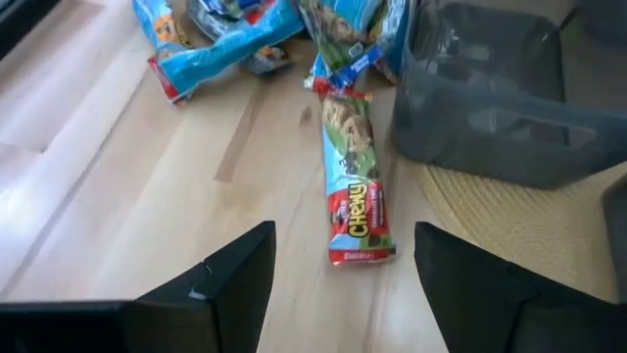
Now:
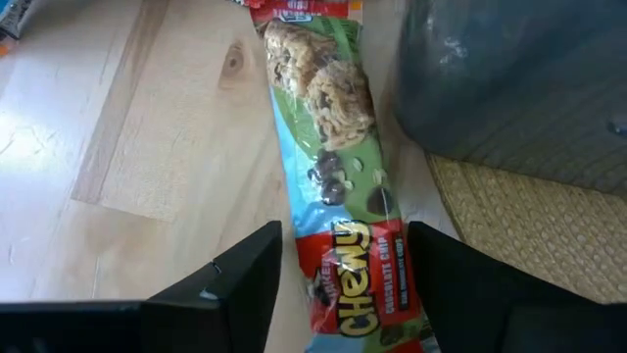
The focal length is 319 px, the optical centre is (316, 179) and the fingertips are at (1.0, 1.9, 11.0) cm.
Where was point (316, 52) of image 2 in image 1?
[348, 110]
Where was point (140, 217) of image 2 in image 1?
[253, 190]
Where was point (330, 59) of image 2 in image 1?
[355, 114]
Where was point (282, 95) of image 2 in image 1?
[330, 127]
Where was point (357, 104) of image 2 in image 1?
[366, 132]
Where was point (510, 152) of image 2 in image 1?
[452, 159]
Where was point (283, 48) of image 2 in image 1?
[333, 106]
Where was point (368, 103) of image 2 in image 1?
[371, 133]
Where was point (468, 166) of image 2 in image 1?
[431, 167]
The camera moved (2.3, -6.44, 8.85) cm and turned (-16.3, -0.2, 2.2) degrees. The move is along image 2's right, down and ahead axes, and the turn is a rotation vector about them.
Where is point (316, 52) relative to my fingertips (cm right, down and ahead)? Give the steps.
Match in image 1: (348, 110)
Lens distortion: small
Without the rotation = (348, 110) rotated by (16.3, 0.2, -2.2) degrees = (348, 4)
Shift in y = 4 - 52 = -48 px
Pixels from centre = 4 - 179 = -175 px
Depth = (focal length · move down - pixels from centre · move ahead) / shift = (319 · (-6.44) - (-175) · 8.85) / (-48) = (-2054.36 - (-1548.75)) / (-48) = -505.61 / (-48) = 10.5 cm
Right of the camera = (x - centre x) · depth / focal length = (316 - 316) · 10.5 / 319 = 0.0 cm
Down from the camera = (y - centre y) · depth / focal length = (52 - 179) · 10.5 / 319 = -4.2 cm
From the fingertips = (right, down, depth) - fingertips = (0.0, -4.2, 10.5) - (1.0, 1.9, 11.0) = (-1.0, -6.1, -0.5) cm
Between the fingers? no
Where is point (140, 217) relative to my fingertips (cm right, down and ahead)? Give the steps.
Match in image 1: (253, 190)
Lens distortion: small
Without the rotation = (253, 190) rotated by (16.3, 0.2, -2.2) degrees = (251, 100)
Shift in y = 100 - 217 = -117 px
Pixels from centre = 100 - 179 = -79 px
Depth = (focal length · move down - pixels from centre · move ahead) / shift = (319 · (-6.44) - (-79) · 8.85) / (-117) = (-2054.36 - (-699.15)) / (-117) = -1355.21 / (-117) = 11.6 cm
Right of the camera = (x - centre x) · depth / focal length = (140 - 316) · 11.6 / 319 = -6.4 cm
Down from the camera = (y - centre y) · depth / focal length = (217 - 179) · 11.6 / 319 = 1.4 cm
From the fingertips = (right, down, depth) - fingertips = (-6.4, 1.4, 11.6) - (1.0, 1.9, 11.0) = (-7.4, -0.5, 0.6) cm
Between the fingers? no
